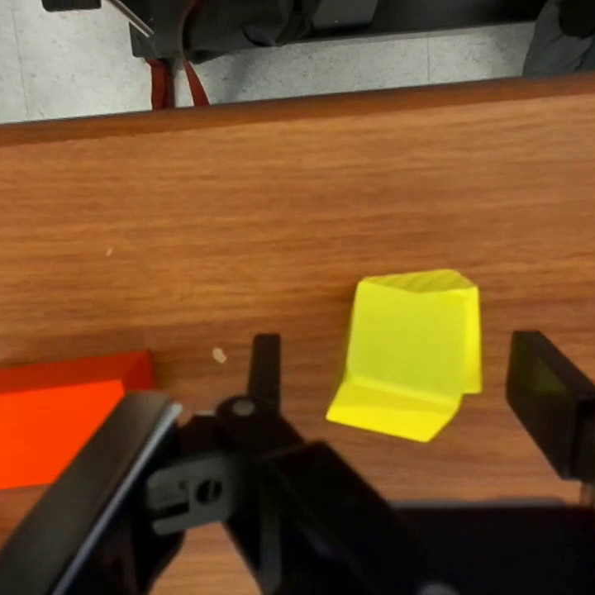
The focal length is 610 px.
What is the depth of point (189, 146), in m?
0.19
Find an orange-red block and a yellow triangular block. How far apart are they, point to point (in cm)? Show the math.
Orange-red block: at (32, 426), depth ≈ 17.6 cm
Yellow triangular block: at (408, 340), depth ≈ 16.7 cm
Gap in the image plane ≈ 11.1 cm
Depth gap = 17.6 - 16.7 = 0.9 cm
Straight-line distance = √(gap in the image plane² + depth gap²) = √(11.1² + 0.9²) = 11.1 cm
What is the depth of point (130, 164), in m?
0.19
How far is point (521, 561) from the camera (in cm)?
8.5
